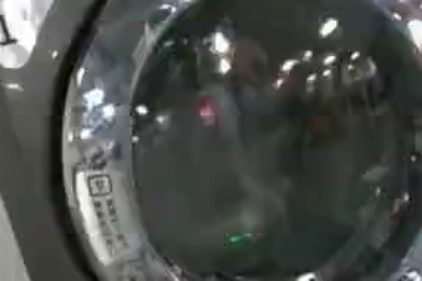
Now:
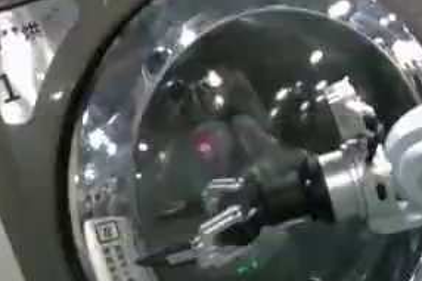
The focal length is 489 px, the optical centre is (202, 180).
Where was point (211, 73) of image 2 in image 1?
[217, 34]
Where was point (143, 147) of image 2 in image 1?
[142, 110]
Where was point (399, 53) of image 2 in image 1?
[413, 29]
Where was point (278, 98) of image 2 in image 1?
[284, 68]
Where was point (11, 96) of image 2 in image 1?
[7, 39]
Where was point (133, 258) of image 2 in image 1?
[124, 216]
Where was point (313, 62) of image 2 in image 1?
[324, 31]
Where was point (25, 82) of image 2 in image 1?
[23, 25]
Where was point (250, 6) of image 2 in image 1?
out of view
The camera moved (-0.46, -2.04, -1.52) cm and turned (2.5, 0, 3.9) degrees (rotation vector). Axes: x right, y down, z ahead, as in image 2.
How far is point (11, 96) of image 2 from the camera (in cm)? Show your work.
In image 1: (7, 39)
Lens distortion: small
Without the rotation = (7, 39) rotated by (-2.5, 0, -3.9) degrees = (1, 75)
Parallax in y = 75 − 96 = -21 px
Pixels from centre = 75 − 180 = -105 px
Depth = (focal length × move down − pixels from centre × move ahead) / parallax = (489 × (-2.04) − (-105) × (-1.52)) / (-21) = (-997.56 − 159.6) / (-21) = -1157.16 / (-21) = 55.1 cm
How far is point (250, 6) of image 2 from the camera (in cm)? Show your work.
In image 1: out of view, so can't triangulate
Depth by eye ≈ 60.6 cm
